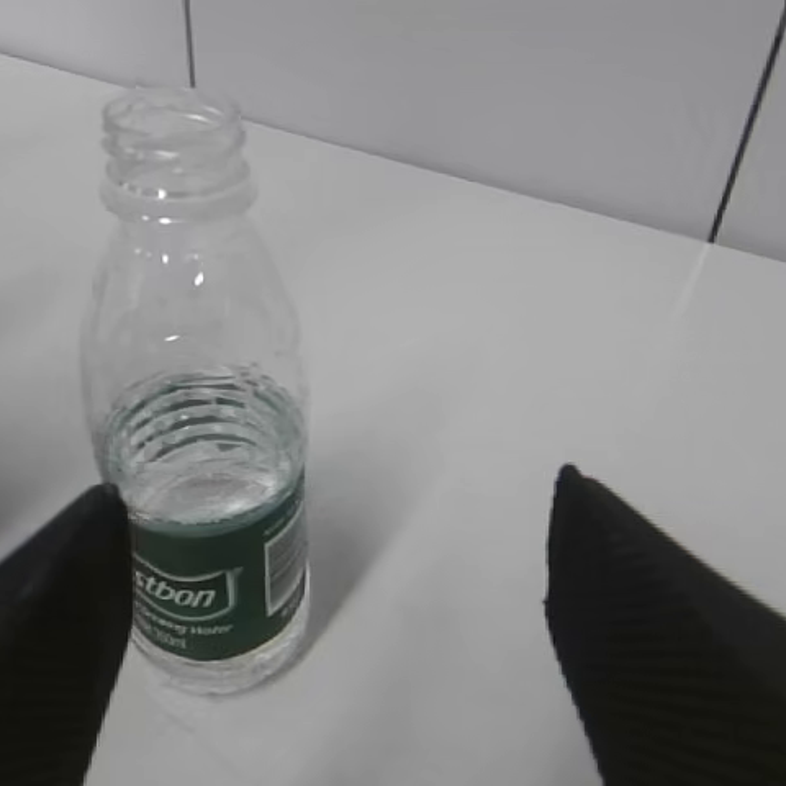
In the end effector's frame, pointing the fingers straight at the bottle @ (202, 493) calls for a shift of 3 centimetres to the left and 4 centimetres down.
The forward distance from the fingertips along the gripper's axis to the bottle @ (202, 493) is 6 centimetres.
